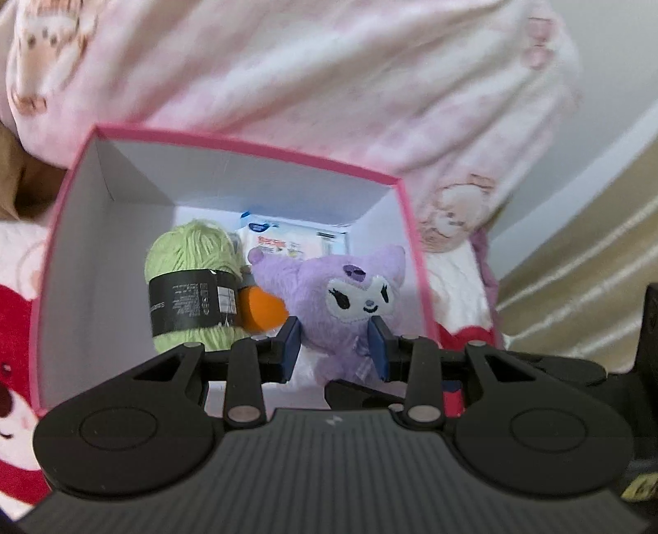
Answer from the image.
Q: Depth check: which is nearer the camera, the open pink box at pixel (246, 148) or the purple plush toy at pixel (350, 296)?
A: the purple plush toy
Q: Depth check: which is nearer the camera, the spot at pixel (339, 93) or the green yarn ball at pixel (191, 283)?
A: the green yarn ball at pixel (191, 283)
Q: Depth check: which is nearer the camera, the spot at pixel (504, 131) or the spot at pixel (279, 49)?
A: the spot at pixel (279, 49)
Q: Depth check: which is nearer the camera, the spot at pixel (439, 206) or the spot at pixel (436, 256)?
A: the spot at pixel (439, 206)
Q: Depth check: which is nearer the camera, the spot at pixel (537, 136) or the spot at pixel (570, 263)?
A: the spot at pixel (537, 136)
Q: The purple plush toy at pixel (350, 296) is how far from the open pink box at pixel (246, 148)?
A: ~15.0 cm
Q: Estimate the distance that separates the spot at pixel (439, 206) and the green yarn ball at pixel (191, 283).
A: ~28.5 cm
